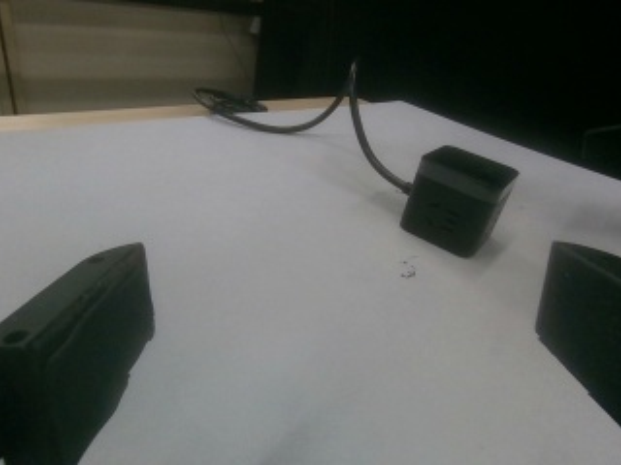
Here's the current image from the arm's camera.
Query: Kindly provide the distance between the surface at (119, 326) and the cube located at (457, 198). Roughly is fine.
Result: 25 cm
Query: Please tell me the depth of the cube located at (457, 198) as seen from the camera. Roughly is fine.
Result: 28 cm
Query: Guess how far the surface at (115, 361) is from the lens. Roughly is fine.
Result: 7 cm
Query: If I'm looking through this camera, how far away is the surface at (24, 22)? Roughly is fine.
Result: 116 cm
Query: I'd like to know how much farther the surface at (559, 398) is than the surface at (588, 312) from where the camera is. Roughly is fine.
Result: 12 cm
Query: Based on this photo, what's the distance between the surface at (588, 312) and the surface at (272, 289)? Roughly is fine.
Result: 17 cm
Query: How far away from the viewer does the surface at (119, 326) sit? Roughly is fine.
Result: 7 cm
